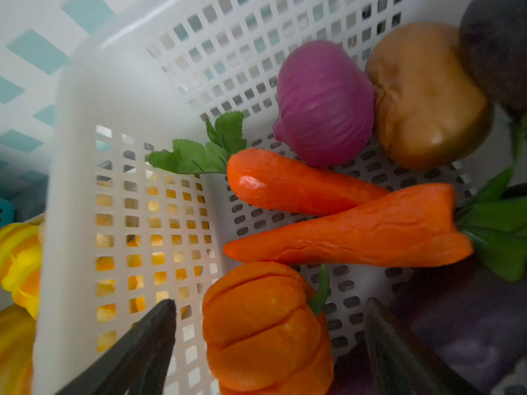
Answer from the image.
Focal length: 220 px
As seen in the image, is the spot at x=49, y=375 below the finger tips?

Yep.

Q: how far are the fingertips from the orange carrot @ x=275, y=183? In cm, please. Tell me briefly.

The orange carrot @ x=275, y=183 sits 7.2 cm from the gripper's fingertips.

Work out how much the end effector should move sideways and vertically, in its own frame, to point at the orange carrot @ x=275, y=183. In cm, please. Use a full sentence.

It's 0.6 cm to the right and 2.7 cm up in the gripper's frame.

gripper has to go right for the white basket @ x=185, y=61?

Nope.

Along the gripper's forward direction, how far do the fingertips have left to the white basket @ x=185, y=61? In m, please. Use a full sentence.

For the fingertips to be even with the white basket @ x=185, y=61, the arm must advance 0.108 m.

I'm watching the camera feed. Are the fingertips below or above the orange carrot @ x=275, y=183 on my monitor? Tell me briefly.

In the photo, the fingertips are below the orange carrot @ x=275, y=183.

